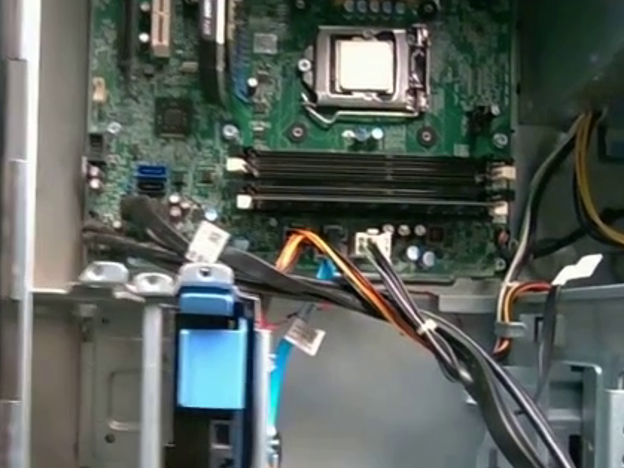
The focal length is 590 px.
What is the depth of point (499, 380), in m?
0.269
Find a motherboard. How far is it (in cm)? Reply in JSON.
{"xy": [274, 94], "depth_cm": 33.8}
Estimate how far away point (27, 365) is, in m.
0.187
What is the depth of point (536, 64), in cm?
33.1
